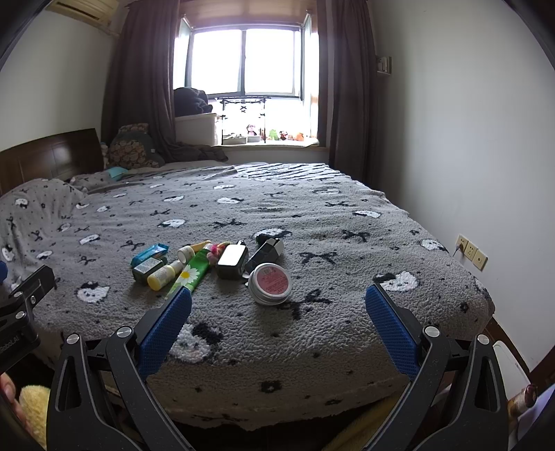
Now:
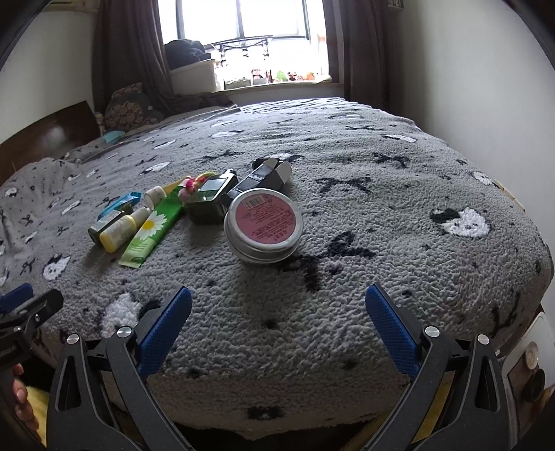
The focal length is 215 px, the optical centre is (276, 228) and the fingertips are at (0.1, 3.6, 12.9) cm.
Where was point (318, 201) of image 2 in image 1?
[301, 269]
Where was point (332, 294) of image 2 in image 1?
[306, 321]
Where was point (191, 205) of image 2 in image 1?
[220, 266]
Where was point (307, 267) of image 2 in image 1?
[294, 307]
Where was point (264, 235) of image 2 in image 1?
[272, 290]
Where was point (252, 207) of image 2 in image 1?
[265, 274]
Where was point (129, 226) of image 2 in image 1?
[171, 273]
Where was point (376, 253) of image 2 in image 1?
[332, 301]
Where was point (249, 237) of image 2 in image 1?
[264, 290]
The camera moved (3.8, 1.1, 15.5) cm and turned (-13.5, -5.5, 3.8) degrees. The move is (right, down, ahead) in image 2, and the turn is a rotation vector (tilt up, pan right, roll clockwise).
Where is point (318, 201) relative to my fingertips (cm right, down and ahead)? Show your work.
Match in image 1: (301, 269)
Lens distortion: too large to triangulate
Estimated depth ≈ 25.3 cm
Right of the camera = (x − centre x) × depth / focal length = (318 − 276) × 25.3 / 215 = 4.9 cm
Down from the camera = (y − centre y) × depth / focal length = (201 − 228) × 25.3 / 215 = -3.2 cm
From the fingertips = (right, down, depth) − fingertips = (4.9, -3.2, 25.3) − (0.1, 3.6, 12.9) = (4.8, -6.8, 12.4) cm
Between the fingers? no
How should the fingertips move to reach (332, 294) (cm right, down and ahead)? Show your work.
Match in image 1: (306, 321)
Lens distortion: too large to triangulate
Estimated depth ≈ 15.5 cm
Right of the camera ≈ 4.2 cm
Down from the camera ≈ 5.1 cm
From the fingertips = (right, down, depth) − fingertips = (4.2, 5.1, 15.5) − (0.1, 3.6, 12.9) = (4.1, 1.5, 2.6) cm
Between the fingers? no
